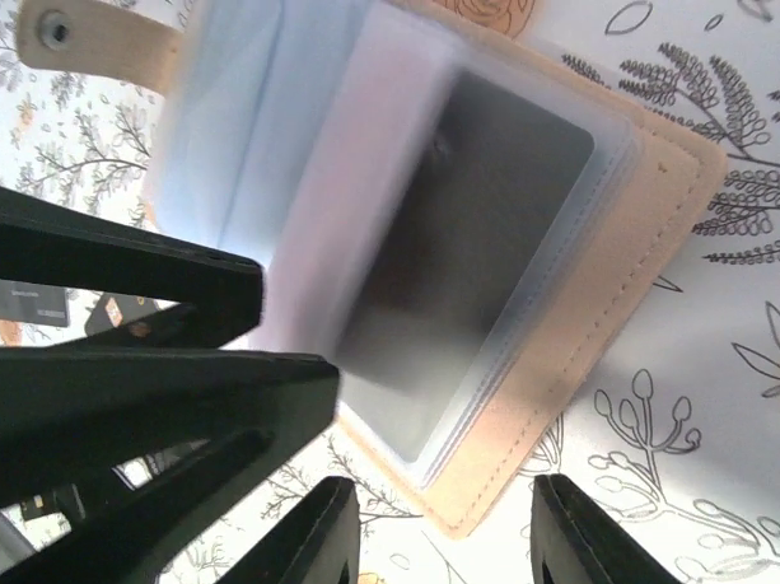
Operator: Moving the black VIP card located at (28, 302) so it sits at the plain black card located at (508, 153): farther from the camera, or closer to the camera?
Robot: Closer
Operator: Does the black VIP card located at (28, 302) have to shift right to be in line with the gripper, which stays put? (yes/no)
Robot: Yes
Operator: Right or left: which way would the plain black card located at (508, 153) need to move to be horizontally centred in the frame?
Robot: Left
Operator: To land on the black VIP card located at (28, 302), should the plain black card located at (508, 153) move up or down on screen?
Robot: Down
